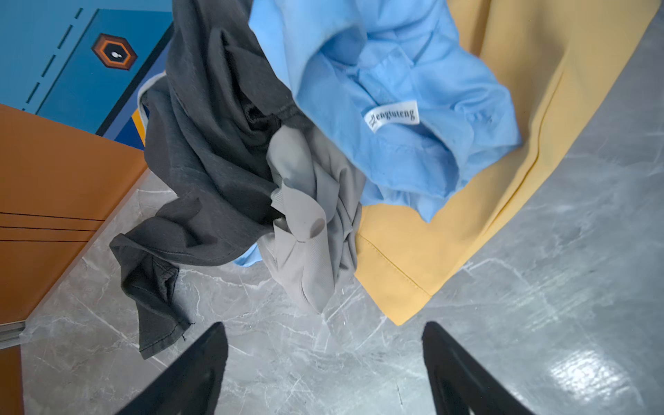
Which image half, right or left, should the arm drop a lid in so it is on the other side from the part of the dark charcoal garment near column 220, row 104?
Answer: Right.
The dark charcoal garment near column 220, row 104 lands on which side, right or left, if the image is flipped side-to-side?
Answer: Right.
